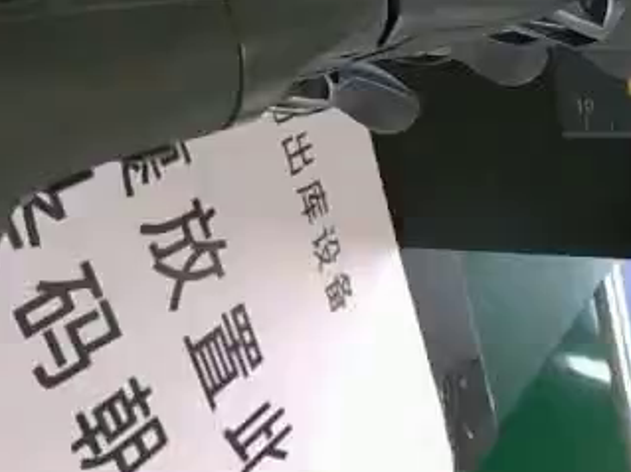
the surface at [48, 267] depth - 239 millimeters
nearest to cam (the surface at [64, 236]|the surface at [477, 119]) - the surface at [64, 236]
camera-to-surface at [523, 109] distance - 287 millimeters
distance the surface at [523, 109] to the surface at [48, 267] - 154 millimeters
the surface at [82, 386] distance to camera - 244 millimeters
